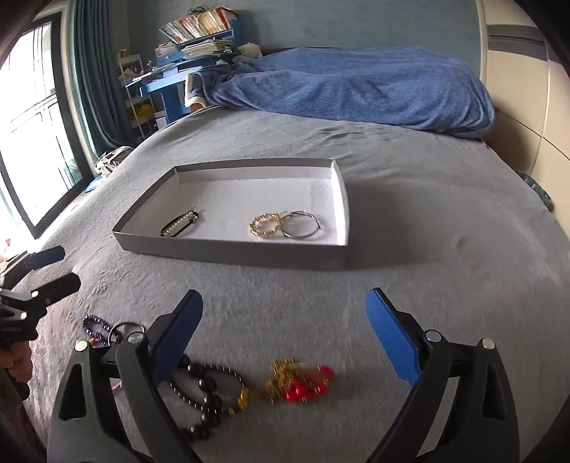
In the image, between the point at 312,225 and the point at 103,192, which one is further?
the point at 103,192

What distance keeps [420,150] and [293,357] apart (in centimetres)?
56.8

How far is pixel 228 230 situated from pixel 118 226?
162 mm

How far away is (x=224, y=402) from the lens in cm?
12.6

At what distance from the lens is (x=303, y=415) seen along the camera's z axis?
0.12m

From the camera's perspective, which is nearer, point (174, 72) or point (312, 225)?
point (312, 225)

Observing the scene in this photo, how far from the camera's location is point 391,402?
0.371 ft

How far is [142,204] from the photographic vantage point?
0.29 m

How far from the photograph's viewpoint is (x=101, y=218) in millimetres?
326

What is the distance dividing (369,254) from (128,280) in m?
0.29

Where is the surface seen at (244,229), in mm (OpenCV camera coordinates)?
(-47, -5, 271)

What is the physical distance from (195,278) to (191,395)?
0.402 feet

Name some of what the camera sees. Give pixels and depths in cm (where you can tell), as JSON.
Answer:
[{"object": "grey tray", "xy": [232, 251], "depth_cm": 21.2}, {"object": "grey bedspread", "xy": [445, 249], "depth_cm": 21.9}, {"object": "black bead bracelet", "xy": [207, 388]}, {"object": "black band", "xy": [178, 226]}, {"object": "silver hoop", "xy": [301, 224]}]

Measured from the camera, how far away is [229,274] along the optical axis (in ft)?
0.72

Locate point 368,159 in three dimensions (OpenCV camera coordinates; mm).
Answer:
(180, -154, 415)

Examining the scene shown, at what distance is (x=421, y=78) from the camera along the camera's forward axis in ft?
1.87

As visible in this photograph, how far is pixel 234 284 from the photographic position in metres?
0.21

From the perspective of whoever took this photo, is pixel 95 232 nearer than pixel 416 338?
No
